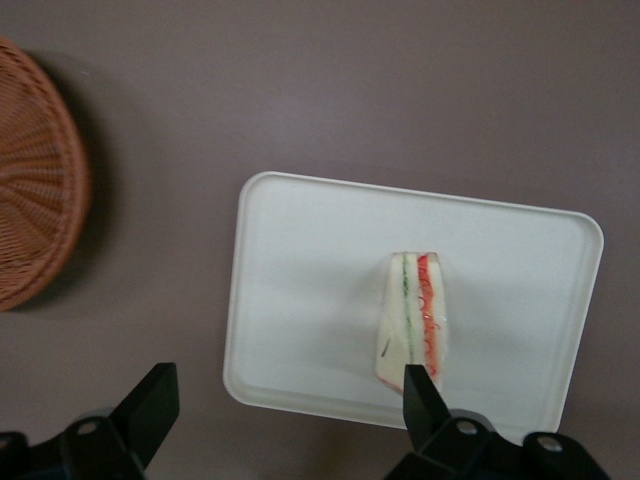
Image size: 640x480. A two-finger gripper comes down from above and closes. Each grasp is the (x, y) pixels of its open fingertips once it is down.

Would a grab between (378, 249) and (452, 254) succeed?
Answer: No

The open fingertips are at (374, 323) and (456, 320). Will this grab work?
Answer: Yes

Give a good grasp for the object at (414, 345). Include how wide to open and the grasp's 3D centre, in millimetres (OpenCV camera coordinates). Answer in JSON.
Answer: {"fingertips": [[379, 320], [449, 349]], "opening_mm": 77, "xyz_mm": [93, 91, 394]}

